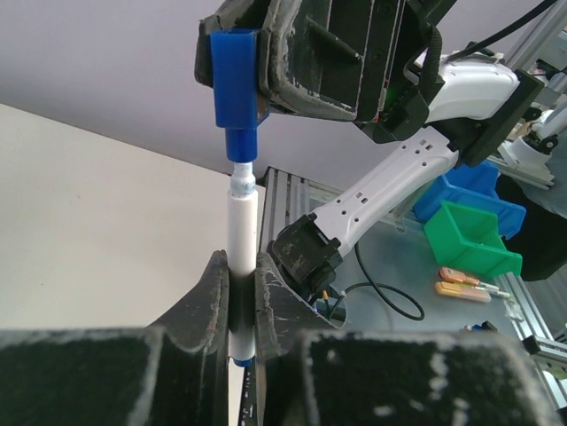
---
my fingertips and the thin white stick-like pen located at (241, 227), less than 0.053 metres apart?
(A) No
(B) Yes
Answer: (B) Yes
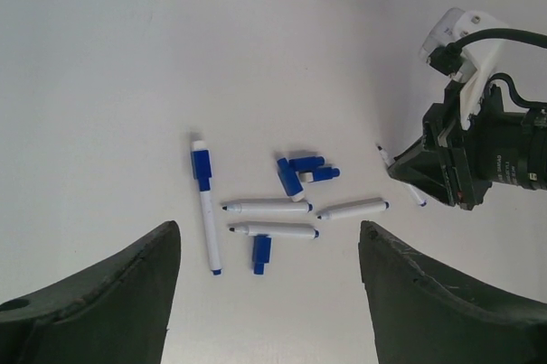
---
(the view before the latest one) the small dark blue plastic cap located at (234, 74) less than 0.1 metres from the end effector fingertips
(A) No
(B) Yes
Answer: (B) Yes
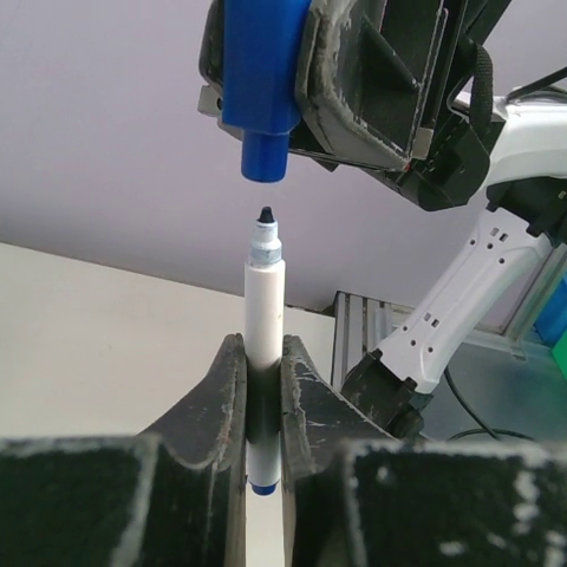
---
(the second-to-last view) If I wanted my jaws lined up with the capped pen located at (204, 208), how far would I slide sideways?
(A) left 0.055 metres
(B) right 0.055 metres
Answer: (A) left 0.055 metres
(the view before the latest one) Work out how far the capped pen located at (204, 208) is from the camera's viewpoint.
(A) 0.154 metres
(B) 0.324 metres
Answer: (B) 0.324 metres
